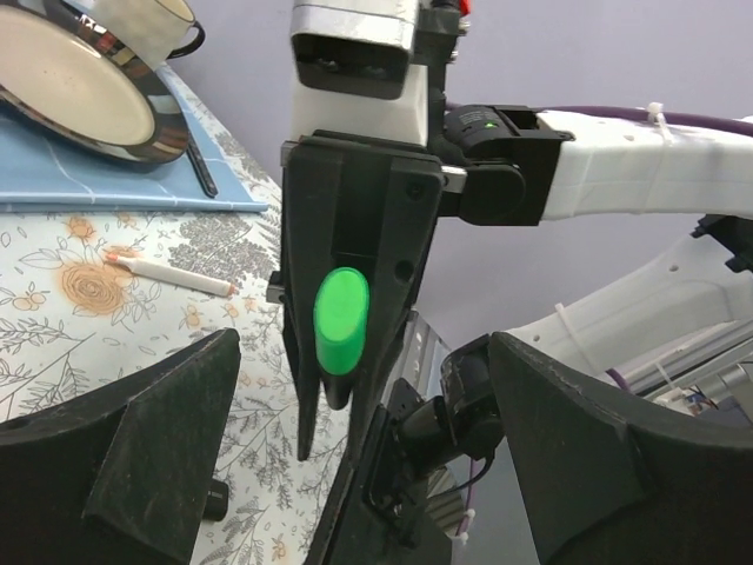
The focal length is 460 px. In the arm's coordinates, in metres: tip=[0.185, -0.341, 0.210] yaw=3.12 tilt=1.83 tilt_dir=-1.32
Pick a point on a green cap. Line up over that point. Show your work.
Green cap: pixel (341, 306)
Where the gripper would land: (353, 350)
Offset right in the image ≈ -0.016 m
Offset up in the image ≈ -0.003 m
Image right, in the arm's axes = (cos(yaw), sin(yaw)) = (cos(3.12), sin(3.12)) = (-1.000, 0.022)
Image up, in the arm's axes = (-sin(yaw), cos(yaw)) = (-0.022, -1.000)
Move = offset right × image right + offset up × image up = -0.016 × (-1.000, 0.022) + (-0.003) × (-0.022, -1.000) = (0.016, 0.003) m
New position = tip + move = (0.185, -0.341) + (0.016, 0.003) = (0.201, -0.338) m
Length of the move = √(0.016² + 0.003²) = 0.016 m
Lined up before moving (within 0.02 m)? 0.016 < 0.02, so yes
